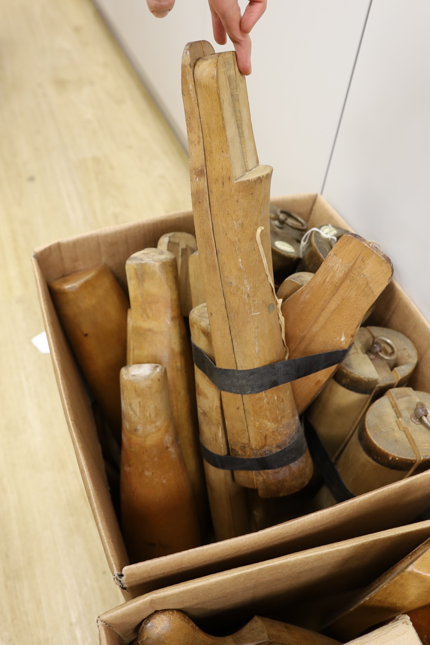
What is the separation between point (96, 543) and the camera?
783mm

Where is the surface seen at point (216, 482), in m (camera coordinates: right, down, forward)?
(0.00, 0.21, 0.64)

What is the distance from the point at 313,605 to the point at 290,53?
2.82ft

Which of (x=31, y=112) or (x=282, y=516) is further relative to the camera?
(x=31, y=112)

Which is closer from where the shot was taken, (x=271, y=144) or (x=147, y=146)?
(x=271, y=144)

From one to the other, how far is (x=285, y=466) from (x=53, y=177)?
1169 millimetres

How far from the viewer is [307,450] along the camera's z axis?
0.62m

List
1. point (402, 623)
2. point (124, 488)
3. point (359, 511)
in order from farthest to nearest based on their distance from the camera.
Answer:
point (124, 488)
point (359, 511)
point (402, 623)

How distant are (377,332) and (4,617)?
681 millimetres

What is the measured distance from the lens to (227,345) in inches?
20.9

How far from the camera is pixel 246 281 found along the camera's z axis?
50cm

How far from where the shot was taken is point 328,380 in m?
0.61

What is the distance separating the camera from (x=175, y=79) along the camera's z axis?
1.34 meters

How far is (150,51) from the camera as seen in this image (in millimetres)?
1482

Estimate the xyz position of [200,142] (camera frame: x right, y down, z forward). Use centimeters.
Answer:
(-1, -17, 46)

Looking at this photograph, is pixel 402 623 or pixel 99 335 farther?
pixel 99 335

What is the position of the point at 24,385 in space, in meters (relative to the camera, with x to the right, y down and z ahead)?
(-0.39, 0.13, 0.97)

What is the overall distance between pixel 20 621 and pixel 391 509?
0.56 meters

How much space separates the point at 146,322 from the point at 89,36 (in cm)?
185

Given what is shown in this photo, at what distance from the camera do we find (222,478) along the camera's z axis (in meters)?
0.63

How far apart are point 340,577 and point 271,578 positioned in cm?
11

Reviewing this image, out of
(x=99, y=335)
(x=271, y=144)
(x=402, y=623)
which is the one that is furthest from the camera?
(x=271, y=144)

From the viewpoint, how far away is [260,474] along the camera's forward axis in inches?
23.2
